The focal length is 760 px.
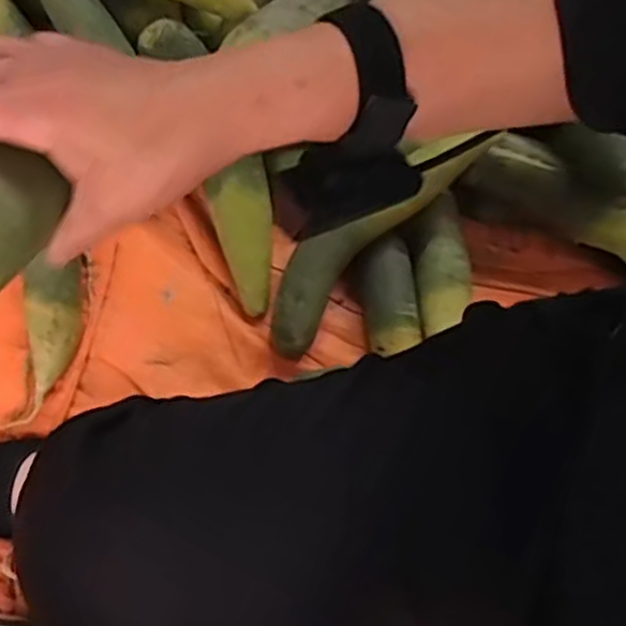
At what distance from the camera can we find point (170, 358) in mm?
771

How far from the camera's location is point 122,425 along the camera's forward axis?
0.332 m

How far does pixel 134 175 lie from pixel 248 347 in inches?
18.92

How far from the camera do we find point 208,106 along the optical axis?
30.6 cm

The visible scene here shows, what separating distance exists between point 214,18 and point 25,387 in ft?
1.426

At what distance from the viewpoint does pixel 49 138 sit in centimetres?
30.0

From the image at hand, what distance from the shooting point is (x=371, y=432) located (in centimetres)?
39.1

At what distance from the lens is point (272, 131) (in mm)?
321

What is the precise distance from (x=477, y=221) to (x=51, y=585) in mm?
668

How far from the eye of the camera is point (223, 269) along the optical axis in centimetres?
79.9

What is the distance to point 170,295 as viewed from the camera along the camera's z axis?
0.790 m

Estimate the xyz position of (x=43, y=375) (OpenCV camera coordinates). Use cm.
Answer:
(-26.4, 6.1, 71.7)

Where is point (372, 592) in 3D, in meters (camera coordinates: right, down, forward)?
(0.025, 0.130, 0.374)

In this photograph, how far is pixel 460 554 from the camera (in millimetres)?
389

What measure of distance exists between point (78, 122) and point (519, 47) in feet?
0.627

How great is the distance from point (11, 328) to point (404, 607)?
1.782ft

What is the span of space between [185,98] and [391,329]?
1.633 ft

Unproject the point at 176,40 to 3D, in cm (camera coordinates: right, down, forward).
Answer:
(-13.6, -27.0, 72.9)
